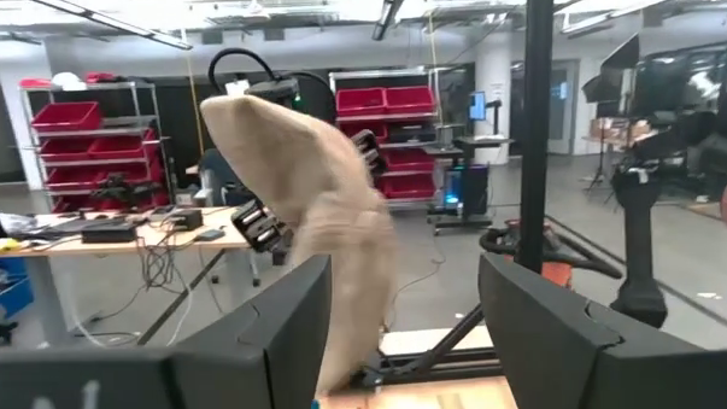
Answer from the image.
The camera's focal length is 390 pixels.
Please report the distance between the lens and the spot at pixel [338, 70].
The spot at pixel [338, 70] sits about 527 cm away.
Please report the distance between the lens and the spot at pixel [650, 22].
The spot at pixel [650, 22] sits about 468 cm away.
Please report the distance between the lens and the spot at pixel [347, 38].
The spot at pixel [347, 38] sits about 524 cm away.
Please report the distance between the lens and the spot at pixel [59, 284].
The spot at pixel [59, 284] sits about 265 cm away.
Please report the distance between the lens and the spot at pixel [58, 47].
The spot at pixel [58, 47] sits about 496 cm away.
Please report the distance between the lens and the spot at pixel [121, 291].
The spot at pixel [121, 291] sits about 338 cm away.
